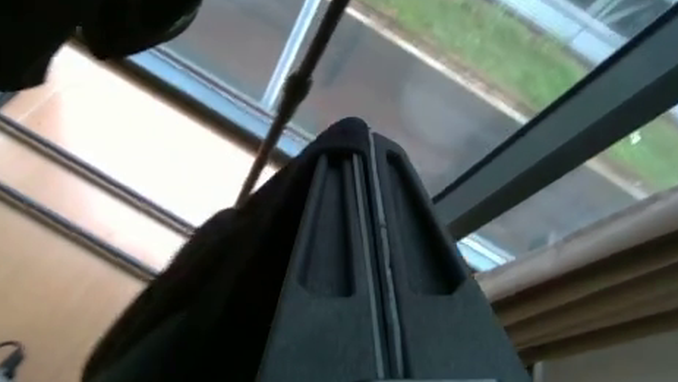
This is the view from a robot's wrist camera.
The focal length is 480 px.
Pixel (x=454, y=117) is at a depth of 133.8 centimeters.
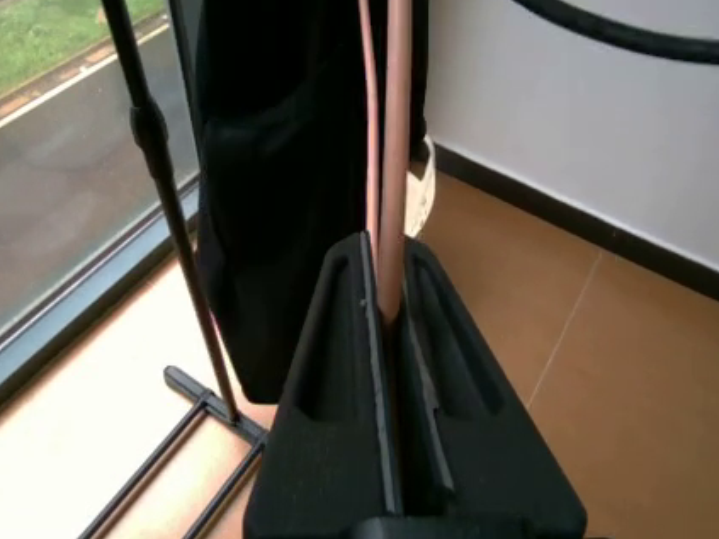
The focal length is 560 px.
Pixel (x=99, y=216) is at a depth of 139.0 centimeters.
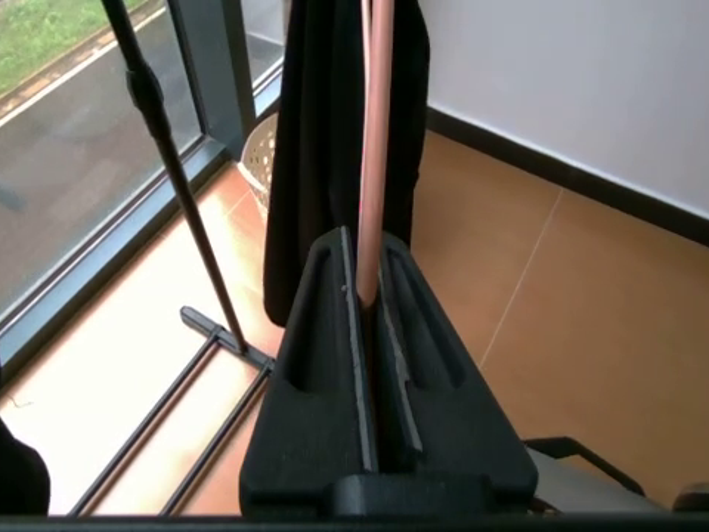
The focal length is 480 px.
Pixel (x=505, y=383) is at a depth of 119.7 centimeters.
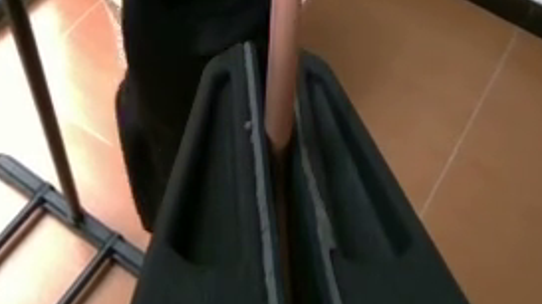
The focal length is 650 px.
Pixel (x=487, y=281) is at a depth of 124.5 centimeters.
